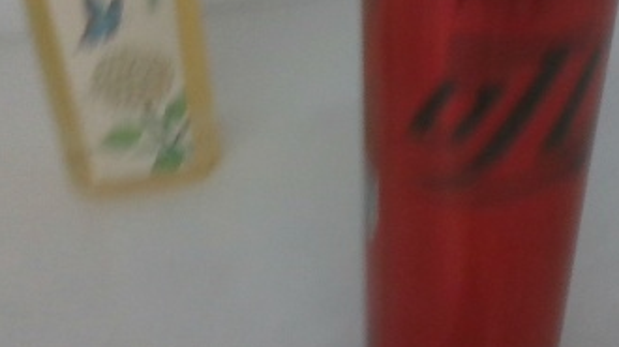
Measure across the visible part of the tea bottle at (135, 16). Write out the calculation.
True size ≈ 5.9 cm
Edges: (31, 34), (200, 6)
Apparent size = √((200 - 31)² + (34 - 6)²) = 171 px
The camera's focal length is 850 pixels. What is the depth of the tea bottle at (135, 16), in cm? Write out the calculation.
Depth = focal length × true size / apparent size = 850 × 5.9 / 171 = 29.3 cm
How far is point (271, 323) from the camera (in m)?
0.279
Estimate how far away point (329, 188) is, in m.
0.342
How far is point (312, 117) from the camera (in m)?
0.387
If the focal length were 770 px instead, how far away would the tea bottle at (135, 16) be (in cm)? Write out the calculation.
Depth = focal length × true size / apparent size = 770 × 5.9 / 171 = 26.6 cm
